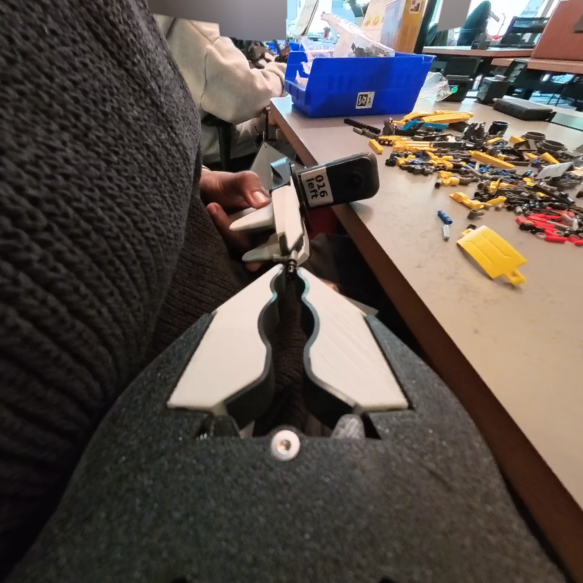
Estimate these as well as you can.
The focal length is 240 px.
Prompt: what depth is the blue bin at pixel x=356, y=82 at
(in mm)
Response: 530 mm.

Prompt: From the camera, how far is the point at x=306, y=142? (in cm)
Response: 44.7 cm.

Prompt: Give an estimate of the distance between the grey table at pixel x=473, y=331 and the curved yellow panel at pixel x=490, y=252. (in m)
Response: 0.083 m.

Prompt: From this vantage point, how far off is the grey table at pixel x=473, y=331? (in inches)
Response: 6.4 in.

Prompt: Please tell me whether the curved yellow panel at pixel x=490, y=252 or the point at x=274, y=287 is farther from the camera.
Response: The curved yellow panel at pixel x=490, y=252.

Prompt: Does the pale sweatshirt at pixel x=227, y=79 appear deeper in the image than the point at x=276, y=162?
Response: Yes.

